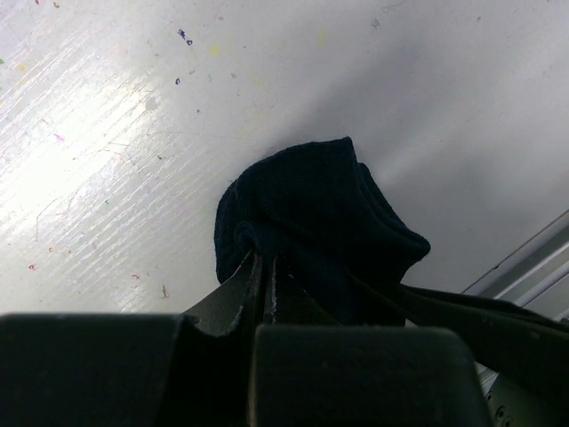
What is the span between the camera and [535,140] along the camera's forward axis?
0.17 m

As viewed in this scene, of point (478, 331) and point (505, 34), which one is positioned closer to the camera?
point (478, 331)

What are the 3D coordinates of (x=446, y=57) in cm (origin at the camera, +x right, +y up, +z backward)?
(7.0, 6.8, -14.7)

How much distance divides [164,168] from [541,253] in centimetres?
20.0

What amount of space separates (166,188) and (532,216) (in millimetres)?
183

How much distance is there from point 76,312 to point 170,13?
0.14m

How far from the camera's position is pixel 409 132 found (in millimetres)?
156

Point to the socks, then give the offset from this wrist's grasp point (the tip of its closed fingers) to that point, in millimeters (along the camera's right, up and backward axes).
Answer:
[320,222], offset (22, 15, -3)

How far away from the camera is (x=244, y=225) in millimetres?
147

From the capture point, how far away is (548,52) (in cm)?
15.3

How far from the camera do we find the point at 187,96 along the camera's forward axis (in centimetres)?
13.8

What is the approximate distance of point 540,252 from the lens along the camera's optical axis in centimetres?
18.8

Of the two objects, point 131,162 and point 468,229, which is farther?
point 468,229

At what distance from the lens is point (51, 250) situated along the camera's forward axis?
0.492ft

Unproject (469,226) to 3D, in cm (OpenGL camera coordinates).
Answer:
(9.5, -0.5, -17.7)

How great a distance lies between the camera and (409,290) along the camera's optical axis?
0.451 ft

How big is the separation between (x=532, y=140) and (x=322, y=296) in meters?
0.13

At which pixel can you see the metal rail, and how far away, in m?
[524, 258], 0.188 m

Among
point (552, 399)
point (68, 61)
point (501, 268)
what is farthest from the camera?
point (501, 268)
